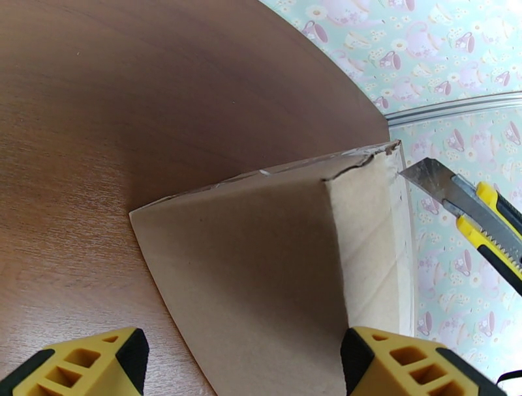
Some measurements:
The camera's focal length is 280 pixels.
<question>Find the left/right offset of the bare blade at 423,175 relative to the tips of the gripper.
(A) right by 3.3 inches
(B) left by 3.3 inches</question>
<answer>A</answer>
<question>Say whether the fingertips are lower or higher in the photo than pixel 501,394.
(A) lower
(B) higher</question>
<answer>B</answer>
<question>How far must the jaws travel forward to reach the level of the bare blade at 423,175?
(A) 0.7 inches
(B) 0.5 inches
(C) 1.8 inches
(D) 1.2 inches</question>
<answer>C</answer>
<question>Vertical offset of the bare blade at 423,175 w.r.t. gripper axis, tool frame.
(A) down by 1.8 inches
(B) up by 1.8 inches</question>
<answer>B</answer>
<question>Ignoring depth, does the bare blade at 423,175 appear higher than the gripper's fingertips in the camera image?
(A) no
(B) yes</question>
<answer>B</answer>
